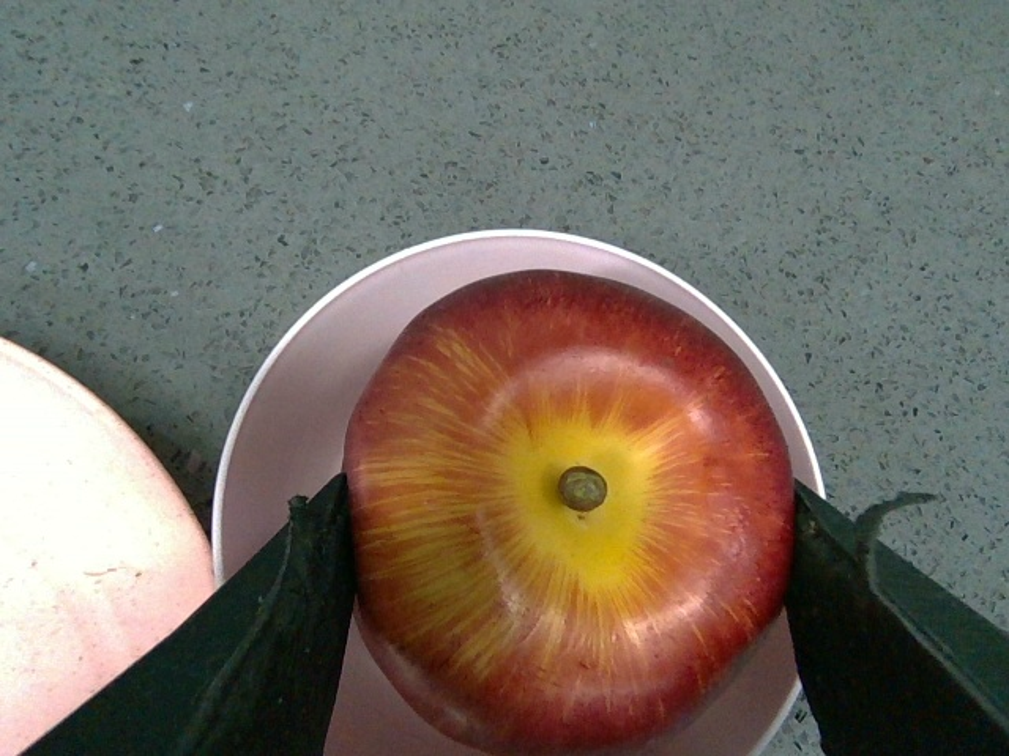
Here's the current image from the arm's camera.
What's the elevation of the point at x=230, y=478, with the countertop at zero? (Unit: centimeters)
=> approximately 4.5 cm
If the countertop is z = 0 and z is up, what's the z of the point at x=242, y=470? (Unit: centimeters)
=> approximately 4.3 cm
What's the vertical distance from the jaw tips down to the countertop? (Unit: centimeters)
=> approximately 6.2 cm
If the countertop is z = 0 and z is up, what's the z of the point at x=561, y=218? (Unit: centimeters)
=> approximately 0.0 cm
